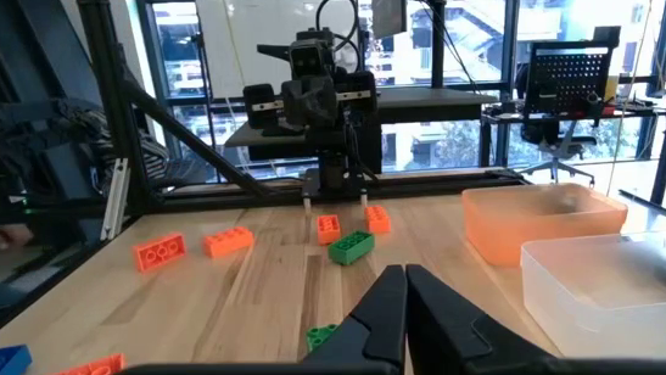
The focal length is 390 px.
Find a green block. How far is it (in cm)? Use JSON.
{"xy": [354, 246], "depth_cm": 52.0}
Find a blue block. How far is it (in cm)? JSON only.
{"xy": [0, 364], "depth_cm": 32.2}
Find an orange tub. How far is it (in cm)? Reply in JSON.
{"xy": [516, 205], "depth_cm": 59.6}
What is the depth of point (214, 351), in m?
0.36
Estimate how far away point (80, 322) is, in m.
0.41
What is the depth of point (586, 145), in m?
3.50
